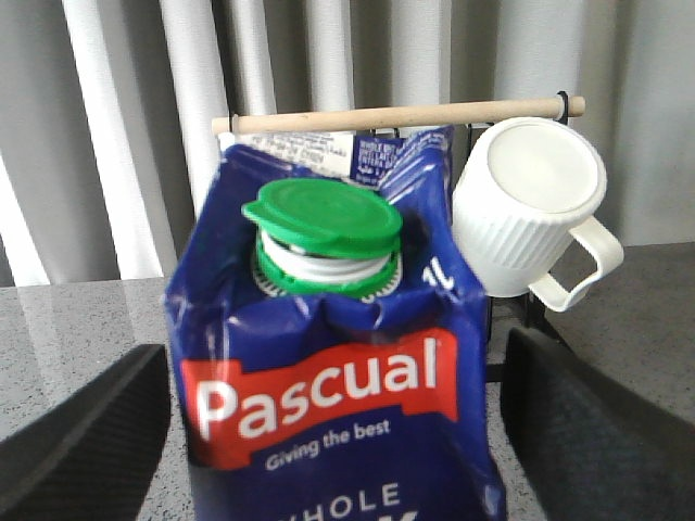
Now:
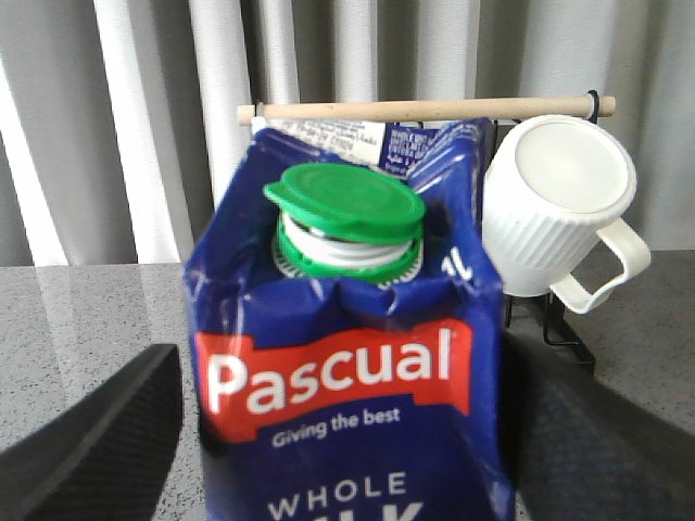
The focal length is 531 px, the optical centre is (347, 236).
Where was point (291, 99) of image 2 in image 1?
[268, 109]
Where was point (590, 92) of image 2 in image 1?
[559, 93]
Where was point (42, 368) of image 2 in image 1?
[25, 390]
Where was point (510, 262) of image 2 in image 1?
[489, 264]
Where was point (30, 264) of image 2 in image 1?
[11, 284]
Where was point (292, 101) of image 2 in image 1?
[269, 111]
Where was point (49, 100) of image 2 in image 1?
[24, 119]
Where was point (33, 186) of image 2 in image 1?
[10, 205]
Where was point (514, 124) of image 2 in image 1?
[486, 127]
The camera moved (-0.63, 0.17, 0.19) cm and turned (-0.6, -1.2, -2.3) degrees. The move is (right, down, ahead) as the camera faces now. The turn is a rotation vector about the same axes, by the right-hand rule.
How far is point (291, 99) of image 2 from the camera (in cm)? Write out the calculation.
Same point in image 1: (268, 109)
Lens distortion: small
Corrected for the turn = (268, 109) rotated by (0.6, 1.2, 2.3) degrees = (284, 101)
Disparity in x = 284 − 291 = -7 px, too small to triangulate
Depth ≈ 47.8 cm
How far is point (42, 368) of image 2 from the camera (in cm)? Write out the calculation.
Same point in image 1: (25, 390)
Lens distortion: small
Corrected for the turn = (25, 390) rotated by (0.6, 1.2, 2.3) degrees = (35, 370)
Disparity in x = 35 − 42 = -7 px, too small to triangulate
Depth ≈ 38.4 cm
